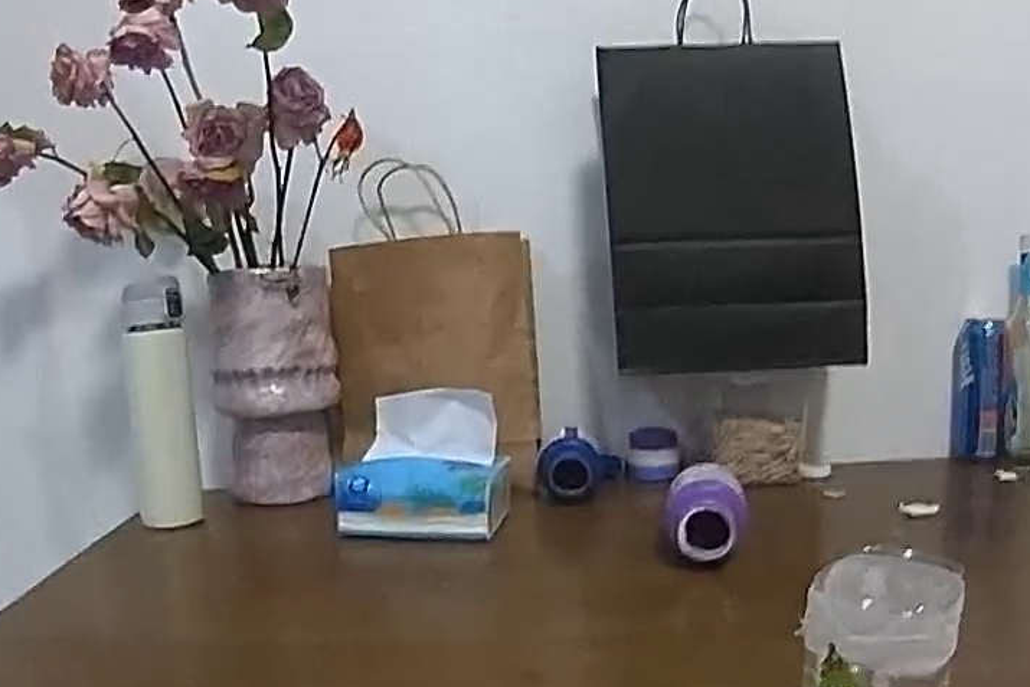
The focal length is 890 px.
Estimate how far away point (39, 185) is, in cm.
95.7
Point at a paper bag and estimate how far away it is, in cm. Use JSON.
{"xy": [424, 310], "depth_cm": 89.5}
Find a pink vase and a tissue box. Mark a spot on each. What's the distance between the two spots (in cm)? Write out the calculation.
Pink vase: pixel (271, 317), depth: about 84.5 cm
Tissue box: pixel (431, 499), depth: about 73.0 cm
Offset across the image: about 22.7 cm
Depth offset = 84.5 - 73.0 = 11.5 cm
Straight-line distance = sqrt(offset across the image^2 + depth offset^2) = sqrt(22.7^2 + 11.5^2) = 25.4 cm
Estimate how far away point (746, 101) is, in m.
0.766
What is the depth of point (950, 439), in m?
0.930
